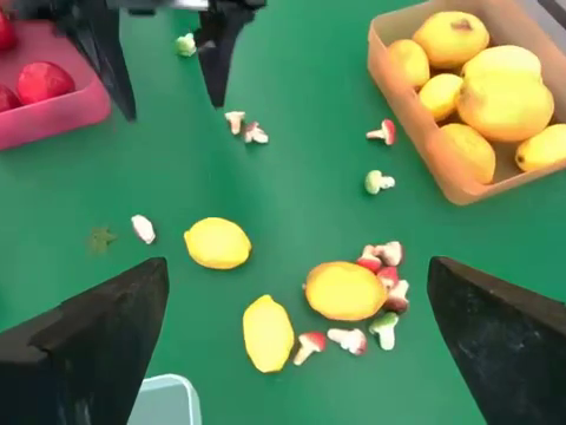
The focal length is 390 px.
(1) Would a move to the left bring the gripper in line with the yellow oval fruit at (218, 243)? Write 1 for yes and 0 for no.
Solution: 1
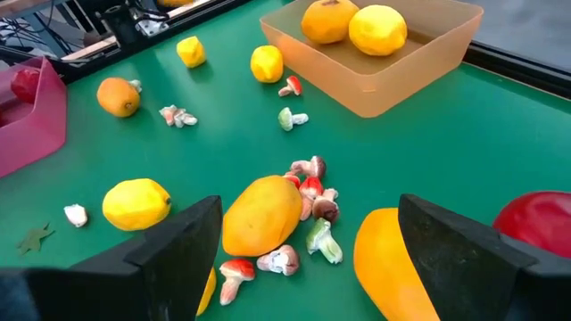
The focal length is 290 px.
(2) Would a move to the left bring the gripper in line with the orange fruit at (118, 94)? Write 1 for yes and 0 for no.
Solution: 1
